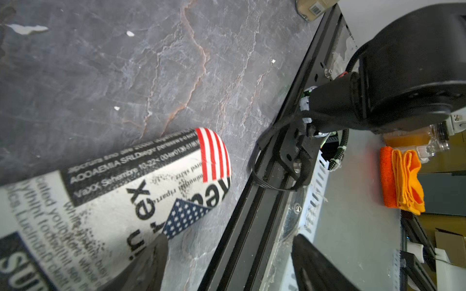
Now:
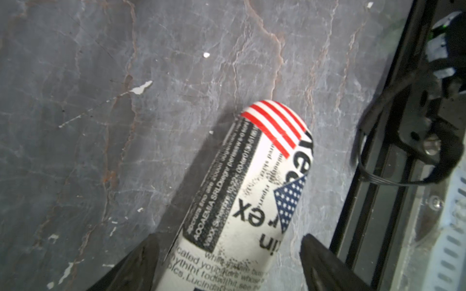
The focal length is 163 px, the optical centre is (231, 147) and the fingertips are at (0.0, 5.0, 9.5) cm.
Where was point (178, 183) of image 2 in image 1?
[54, 153]
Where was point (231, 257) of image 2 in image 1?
[90, 228]
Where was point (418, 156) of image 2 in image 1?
[290, 173]
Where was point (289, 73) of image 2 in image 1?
[209, 83]
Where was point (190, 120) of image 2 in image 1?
[92, 88]
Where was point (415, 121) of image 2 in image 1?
[290, 147]
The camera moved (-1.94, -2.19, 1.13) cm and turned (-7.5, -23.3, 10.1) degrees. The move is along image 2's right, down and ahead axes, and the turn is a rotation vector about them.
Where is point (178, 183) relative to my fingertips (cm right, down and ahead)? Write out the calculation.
Match in image 1: (54, 153)
Lens distortion: small
Without the rotation = (54, 153) rotated by (7.5, 23.3, -10.1) degrees = (160, 151)
Parallax in y = 151 - 183 = -32 px
Pixels from centre = 151 - 147 = 4 px
Depth = (focal length · move down - pixels from centre · move ahead) / parallax = (163 · (-2.19) - 4 · 1.13) / (-32) = (-356.97 - 4.52) / (-32) = -361.49 / (-32) = 11.3 cm
Right of the camera ≈ -3.6 cm
Down from the camera ≈ 2.3 cm
Offset = (right, down, depth) - fingertips = (-3.6, 2.3, 11.3) - (0.0, 5.0, 9.5) = (-3.6, -2.7, 1.8) cm
Is that point where the fingertips would close? no
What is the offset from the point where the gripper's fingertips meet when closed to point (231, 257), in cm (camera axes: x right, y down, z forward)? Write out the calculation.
Match in image 1: (90, 228)
Lens distortion: small
Without the rotation = (90, 228) rotated by (7.5, 23.3, -10.1) degrees = (193, 203)
Parallax in y = 203 - 257 = -54 px
Pixels from centre = 203 - 147 = 56 px
Depth = (focal length · move down - pixels from centre · move ahead) / parallax = (163 · (-2.19) - 56 · 1.13) / (-54) = (-356.97 - 63.28) / (-54) = -420.25 / (-54) = 7.8 cm
Right of the camera ≈ 0.0 cm
Down from the camera ≈ 4.9 cm
Offset = (right, down, depth) - fingertips = (0.0, 4.9, 7.8) - (0.0, 5.0, 9.5) = (0.0, -0.1, -1.7) cm
Is that point where the fingertips would close? yes
